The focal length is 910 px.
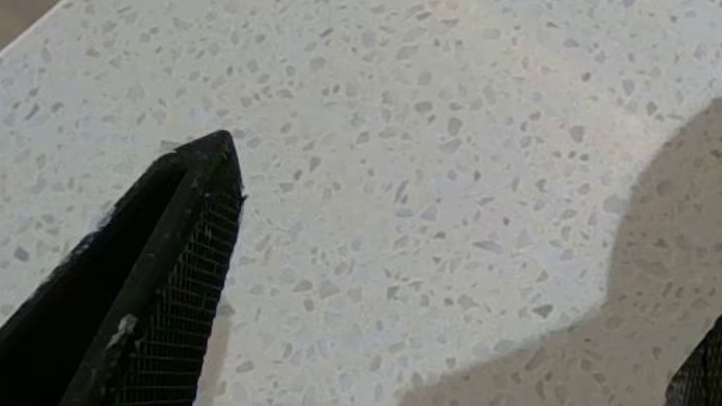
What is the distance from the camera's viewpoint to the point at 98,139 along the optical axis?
0.856 feet

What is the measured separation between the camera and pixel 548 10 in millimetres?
242

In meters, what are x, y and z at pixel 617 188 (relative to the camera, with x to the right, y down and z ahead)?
(0.064, -0.004, 0.218)

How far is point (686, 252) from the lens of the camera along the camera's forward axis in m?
0.206

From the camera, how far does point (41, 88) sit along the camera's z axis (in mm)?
272

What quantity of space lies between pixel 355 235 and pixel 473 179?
0.108ft

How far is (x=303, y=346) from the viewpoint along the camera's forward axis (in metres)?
0.224

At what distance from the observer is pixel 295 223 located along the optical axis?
238mm

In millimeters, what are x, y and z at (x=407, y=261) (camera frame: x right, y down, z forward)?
(12, 14, 226)

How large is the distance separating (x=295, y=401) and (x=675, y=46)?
0.429 feet

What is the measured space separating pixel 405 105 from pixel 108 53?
89 millimetres

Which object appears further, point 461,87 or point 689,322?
point 461,87

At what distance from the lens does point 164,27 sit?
0.271 m

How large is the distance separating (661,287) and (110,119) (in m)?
0.155

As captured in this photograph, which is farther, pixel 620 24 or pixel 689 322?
pixel 620 24

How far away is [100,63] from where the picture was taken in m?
0.271

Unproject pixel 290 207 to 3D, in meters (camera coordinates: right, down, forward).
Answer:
(-0.017, 0.001, 0.239)

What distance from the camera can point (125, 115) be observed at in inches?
10.31
